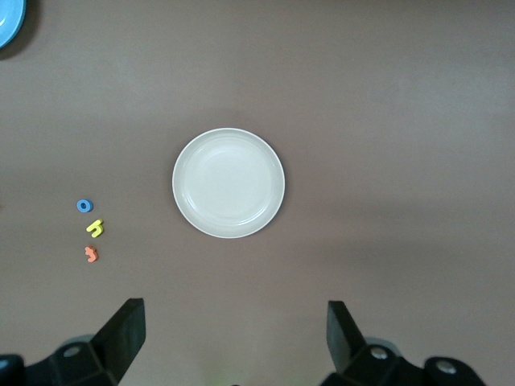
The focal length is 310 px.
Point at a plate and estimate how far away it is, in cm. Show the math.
Location: (228, 178)
Edges: (172, 182), (284, 182)
Size in pixels = 284 - 172 = 112 px
Physical size: about 19.8 cm
Depth = focal length * physical size / size in pixels = 310 * 19.8 / 112 = 54.8 cm
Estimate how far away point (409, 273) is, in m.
0.605
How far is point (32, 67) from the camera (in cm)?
53.9
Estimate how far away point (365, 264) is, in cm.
60.2
